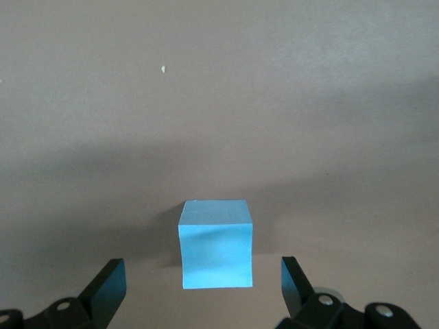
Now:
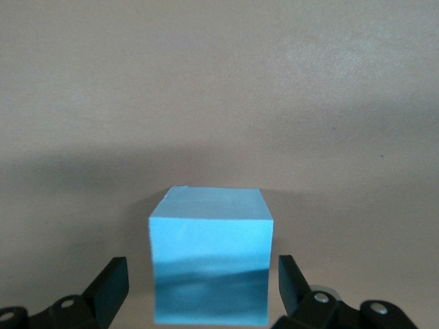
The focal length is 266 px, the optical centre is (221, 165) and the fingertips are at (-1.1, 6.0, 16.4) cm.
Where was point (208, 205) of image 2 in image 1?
[212, 214]
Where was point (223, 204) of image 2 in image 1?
[222, 213]
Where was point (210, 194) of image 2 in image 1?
[213, 205]
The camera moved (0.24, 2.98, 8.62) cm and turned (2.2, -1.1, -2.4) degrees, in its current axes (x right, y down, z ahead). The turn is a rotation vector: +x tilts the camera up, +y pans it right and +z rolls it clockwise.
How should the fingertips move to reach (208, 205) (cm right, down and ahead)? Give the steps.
Match in image 1: (212, 214)
Lens distortion: small
Without the rotation = (212, 214) rotated by (-2.2, 1.1, 2.4) degrees = (215, 224)
Parallax in y = 224 - 205 = 19 px
Pixels from centre = 224 - 165 = 59 px
Depth = (focal length * move down - pixels from centre * move ahead) / parallax = (266 * 2.98 - 59 * 8.62) / 19 = (792.68 - 508.58) / 19 = 284.1 / 19 = 15.0 cm
Right of the camera = (x - centre x) * depth / focal length = (208 - 221) * 15.0 / 266 = -0.7 cm
Down from the camera = (y - centre y) * depth / focal length = (205 - 165) * 15.0 / 266 = 2.3 cm
From the fingertips = (right, down, depth) - fingertips = (-0.7, 2.3, 15.0) - (-1.1, 6.0, 16.4) = (0.4, -3.7, -1.4) cm
Is that point where the fingertips would close? no
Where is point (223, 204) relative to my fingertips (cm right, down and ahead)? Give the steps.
Match in image 1: (222, 213)
Lens distortion: small
Without the rotation = (222, 213) rotated by (-2.2, 1.1, 2.4) degrees = (225, 224)
Parallax in y = 224 - 204 = 20 px
Pixels from centre = 224 - 165 = 59 px
Depth = (focal length * move down - pixels from centre * move ahead) / parallax = (266 * 2.98 - 59 * 8.62) / 20 = (792.68 - 508.58) / 20 = 284.1 / 20 = 14.2 cm
Right of the camera = (x - centre x) * depth / focal length = (223 - 221) * 14.2 / 266 = 0.1 cm
Down from the camera = (y - centre y) * depth / focal length = (204 - 165) * 14.2 / 266 = 2.1 cm
From the fingertips = (right, down, depth) - fingertips = (0.1, 2.1, 14.2) - (-1.1, 6.0, 16.4) = (1.2, -3.9, -2.2) cm
Is that point where the fingertips would close? no
